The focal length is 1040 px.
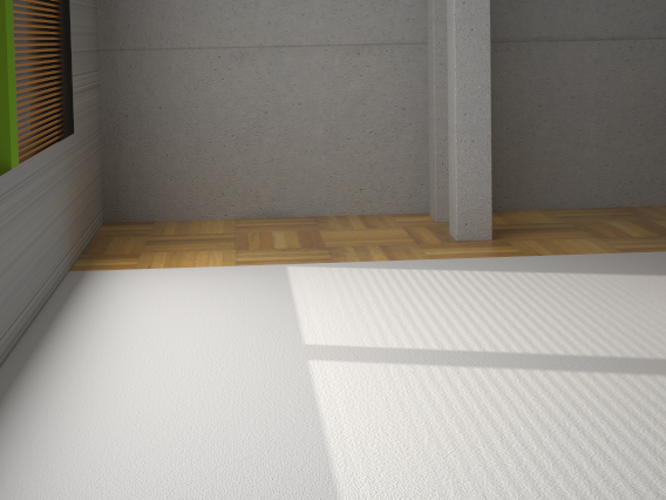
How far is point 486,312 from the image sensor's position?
435cm

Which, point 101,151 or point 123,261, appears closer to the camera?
point 123,261

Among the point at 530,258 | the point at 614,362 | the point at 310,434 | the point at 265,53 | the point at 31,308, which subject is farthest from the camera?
the point at 265,53

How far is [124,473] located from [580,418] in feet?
4.38

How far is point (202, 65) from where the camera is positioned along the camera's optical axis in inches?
252

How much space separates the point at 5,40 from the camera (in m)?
3.77

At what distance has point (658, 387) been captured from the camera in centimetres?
344

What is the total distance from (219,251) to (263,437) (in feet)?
8.67

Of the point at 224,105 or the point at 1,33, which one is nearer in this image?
the point at 1,33

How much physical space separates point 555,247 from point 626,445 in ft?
8.92

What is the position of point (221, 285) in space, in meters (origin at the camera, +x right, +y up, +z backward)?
(-0.52, -0.16, -4.86)

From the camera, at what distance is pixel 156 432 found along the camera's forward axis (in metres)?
3.10

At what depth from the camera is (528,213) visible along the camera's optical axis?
21.9ft

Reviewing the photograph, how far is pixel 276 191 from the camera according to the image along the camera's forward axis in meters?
6.61

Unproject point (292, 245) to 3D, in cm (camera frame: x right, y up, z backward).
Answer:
(-22, 3, -575)

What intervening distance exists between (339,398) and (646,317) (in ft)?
5.00

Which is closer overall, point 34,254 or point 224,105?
point 34,254

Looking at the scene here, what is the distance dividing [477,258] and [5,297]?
8.19ft

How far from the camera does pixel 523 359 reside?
3.74 m

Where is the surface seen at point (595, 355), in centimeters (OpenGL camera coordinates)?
(92, -36, -378)

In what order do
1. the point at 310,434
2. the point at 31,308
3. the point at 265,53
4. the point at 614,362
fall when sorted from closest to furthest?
the point at 310,434 < the point at 614,362 < the point at 31,308 < the point at 265,53

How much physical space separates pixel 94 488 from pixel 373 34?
4306 mm

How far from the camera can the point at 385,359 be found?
375 centimetres
